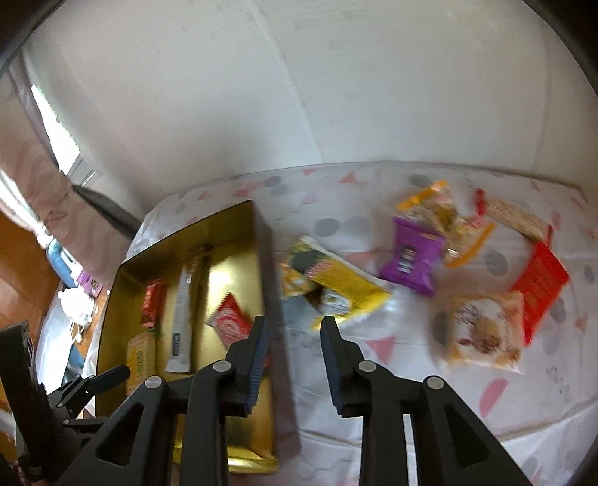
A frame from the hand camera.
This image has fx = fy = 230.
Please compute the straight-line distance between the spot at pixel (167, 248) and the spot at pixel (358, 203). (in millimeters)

Approximately 276 millimeters.

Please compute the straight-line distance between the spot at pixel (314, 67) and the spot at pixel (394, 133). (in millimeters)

Approximately 145 millimeters.

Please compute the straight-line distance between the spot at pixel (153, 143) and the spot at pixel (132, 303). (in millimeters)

Approximately 321 millimeters.

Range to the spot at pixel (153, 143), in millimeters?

Approximately 367 millimeters.

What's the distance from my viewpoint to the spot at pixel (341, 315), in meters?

Approximately 0.176 meters.

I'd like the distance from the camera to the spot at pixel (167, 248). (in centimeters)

Approximately 30.4 centimeters.

